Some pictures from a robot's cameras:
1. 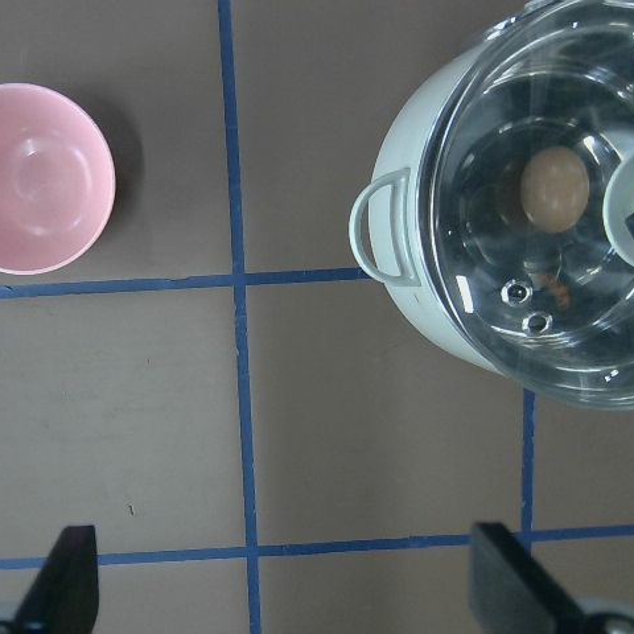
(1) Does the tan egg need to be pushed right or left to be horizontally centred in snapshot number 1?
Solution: left
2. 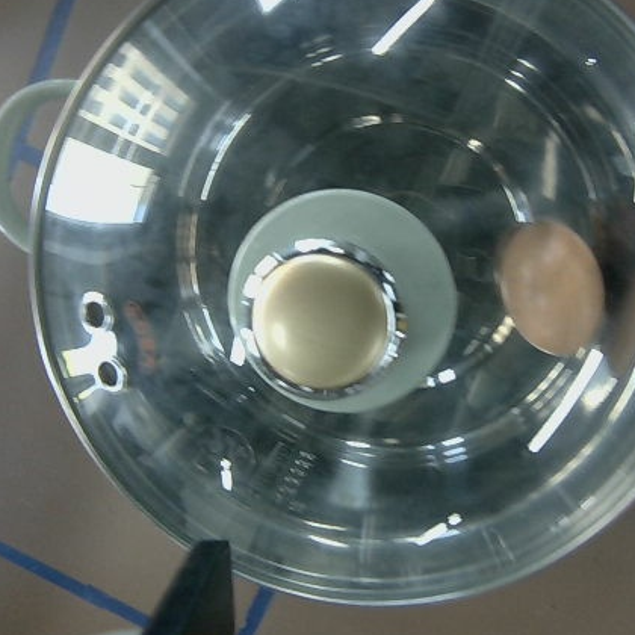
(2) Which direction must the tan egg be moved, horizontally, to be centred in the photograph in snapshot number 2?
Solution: left
